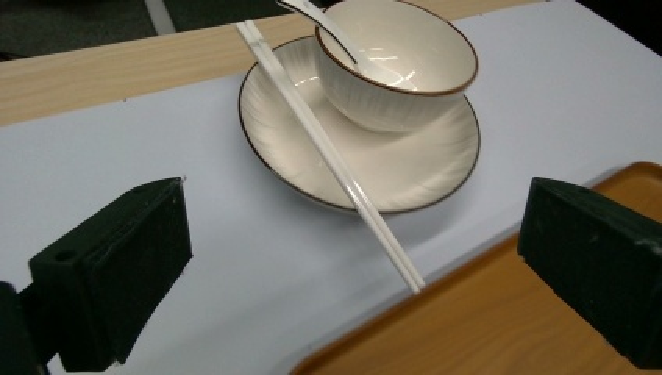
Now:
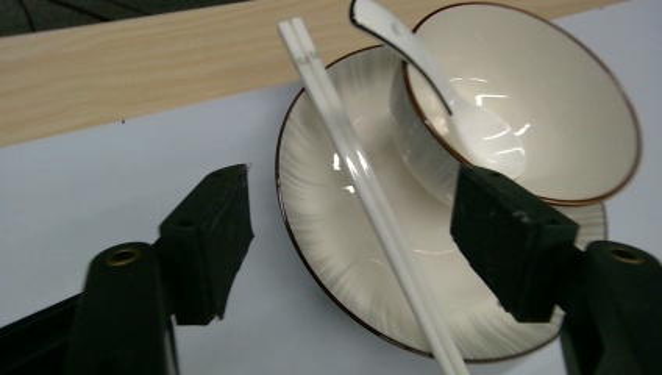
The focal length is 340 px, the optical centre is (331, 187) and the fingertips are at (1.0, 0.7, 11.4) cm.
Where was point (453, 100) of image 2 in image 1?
[358, 58]
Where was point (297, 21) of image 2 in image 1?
[249, 21]
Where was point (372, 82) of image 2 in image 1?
[308, 61]
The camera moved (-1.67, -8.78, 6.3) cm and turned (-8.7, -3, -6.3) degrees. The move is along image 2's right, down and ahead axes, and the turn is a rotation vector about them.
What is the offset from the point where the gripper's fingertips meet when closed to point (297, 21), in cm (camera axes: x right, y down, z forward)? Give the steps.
Match in image 1: (249, 21)
Lens distortion: small
Corrected for the turn = (249, 21) rotated by (8.7, 3, 6.3) degrees = (284, -54)
Shift in y = -54 - 21 = -75 px
Pixels from centre = -54 - 187 = -241 px
Depth = (focal length * move down - pixels from centre * move ahead) / shift = (340 * (-8.78) - (-241) * 6.3) / (-75) = (-2985.2 - (-1518.3)) / (-75) = -1466.9 / (-75) = 19.6 cm
Right of the camera = (x - centre x) * depth / focal length = (297 - 331) * 19.6 / 340 = -2.0 cm
Down from the camera = (y - centre y) * depth / focal length = (21 - 187) * 19.6 / 340 = -9.6 cm
From the fingertips = (right, down, depth) - fingertips = (-2.0, -9.6, 19.6) - (1.0, 0.7, 11.4) = (-3.0, -10.3, 8.2) cm
Between the fingers? no
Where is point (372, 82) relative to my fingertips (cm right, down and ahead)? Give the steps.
Match in image 1: (308, 61)
Lens distortion: small
Corrected for the turn = (308, 61) rotated by (8.7, 3, 6.3) degrees = (343, -2)
Shift in y = -2 - 82 = -84 px
Pixels from centre = -2 - 187 = -189 px
Depth = (focal length * move down - pixels from centre * move ahead) / shift = (340 * (-8.78) - (-189) * 6.3) / (-84) = (-2985.2 - (-1190.7)) / (-84) = -1794.5 / (-84) = 21.4 cm
Right of the camera = (x - centre x) * depth / focal length = (372 - 331) * 21.4 / 340 = 2.6 cm
Down from the camera = (y - centre y) * depth / focal length = (82 - 187) * 21.4 / 340 = -6.6 cm
From the fingertips = (right, down, depth) - fingertips = (2.6, -6.6, 21.4) - (1.0, 0.7, 11.4) = (1.6, -7.3, 10.0) cm
Between the fingers? no
